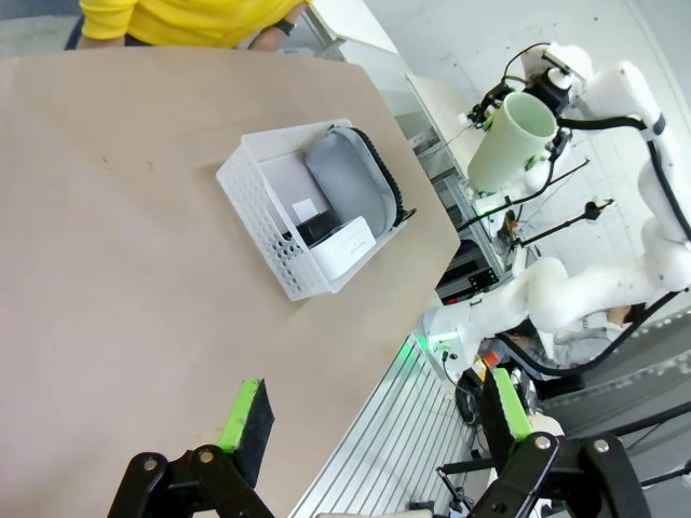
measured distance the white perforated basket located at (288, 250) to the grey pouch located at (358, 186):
20.5 centimeters.
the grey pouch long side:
18.0 centimeters.
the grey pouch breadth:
10.4 centimeters.
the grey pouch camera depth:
61.0 centimeters.
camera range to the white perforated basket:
46.0 centimeters.
